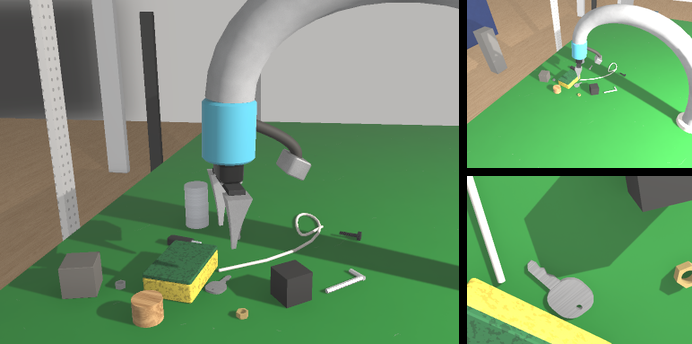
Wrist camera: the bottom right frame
Depth of the nut @ (689,279) from the viewer, in inches? Answer in JSON.
=> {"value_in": 6.6}
If I'm looking through this camera, how far away is the key @ (564,292), in inches? Answer in JSON.
=> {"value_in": 6.8}
Can you tell how far the spot at pixel (547,250) is from the camera, in inches? Answer in JSON.
=> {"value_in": 6.5}
Tell me the distance from the camera to the spot at pixel (550,297). (in inches) Answer in JSON.
=> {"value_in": 6.8}
